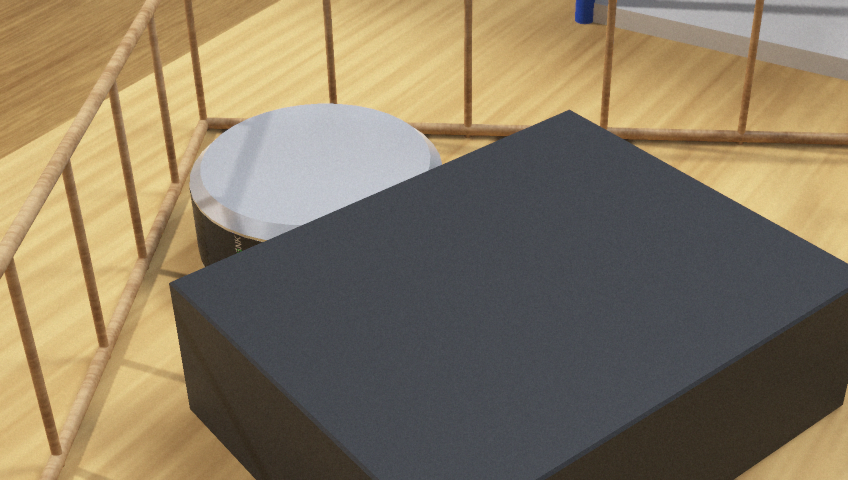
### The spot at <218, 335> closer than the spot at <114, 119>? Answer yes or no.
yes

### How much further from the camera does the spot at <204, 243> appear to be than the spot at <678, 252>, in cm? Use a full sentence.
Relative to the camera, the spot at <204, 243> is deeper than the spot at <678, 252> by 6.3 cm.

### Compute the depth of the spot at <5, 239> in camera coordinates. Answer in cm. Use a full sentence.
The estimated depth of the spot at <5, 239> from the camera is 32.3 cm.

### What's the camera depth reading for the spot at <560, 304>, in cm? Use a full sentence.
The spot at <560, 304> lies at roughly 34.3 cm from the camera.

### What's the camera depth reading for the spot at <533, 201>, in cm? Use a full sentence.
Relative to the camera, the spot at <533, 201> sits at a depth of 38.4 cm.

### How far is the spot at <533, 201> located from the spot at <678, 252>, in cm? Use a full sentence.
The estimated distance from the spot at <678, 252> to the spot at <533, 201> is 4.7 cm.

